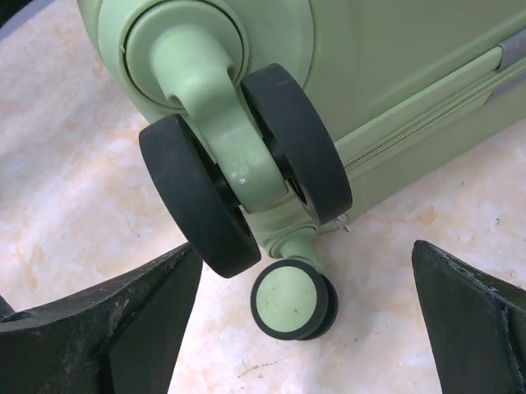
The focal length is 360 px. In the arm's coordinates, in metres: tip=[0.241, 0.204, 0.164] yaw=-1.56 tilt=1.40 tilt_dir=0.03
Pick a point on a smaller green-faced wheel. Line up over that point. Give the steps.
Smaller green-faced wheel: pixel (292, 295)
Going straight down, the gripper lands at: (306, 248)
Offset right in the image ~ -0.026 m
Offset up in the image ~ 0.009 m (measured parallel to the ground, though from here the point appears below the landing spot)
Image right, in the arm's axes = (cos(yaw), sin(yaw)) = (cos(-1.56), sin(-1.56)) = (0.011, -1.000)
Image up, in the arm's axes = (-sin(yaw), cos(yaw)) = (1.000, 0.011)
Move = offset right * image right + offset up * image up = -0.026 * (0.011, -1.000) + 0.009 * (1.000, 0.011) = (0.009, 0.026) m
Target = tip + move = (0.241, 0.204) + (0.009, 0.026) = (0.250, 0.230) m
Distance to move = sqrt(0.009**2 + 0.026**2) = 0.028 m
Lined up already (within 0.02 m)? 0.028 >= 0.02, so no
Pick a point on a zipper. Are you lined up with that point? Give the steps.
Zipper: pixel (435, 114)
Going straight down, the gripper lands at: (306, 248)
Offset right in the image ~ 0.075 m
Offset up in the image ~ 0.101 m
Image right, in the arm's axes = (cos(yaw), sin(yaw)) = (cos(-1.56), sin(-1.56)) = (0.011, -1.000)
Image up, in the arm's axes = (-sin(yaw), cos(yaw)) = (1.000, 0.011)
Move = offset right * image right + offset up * image up = 0.075 * (0.011, -1.000) + 0.101 * (1.000, 0.011) = (0.102, -0.074) m
Target = tip + move = (0.241, 0.204) + (0.102, -0.074) = (0.343, 0.130) m
Distance to move = sqrt(0.102**2 + (-0.074)**2) = 0.126 m
Lined up (within 0.02 m)? 0.126 >= 0.02, so no
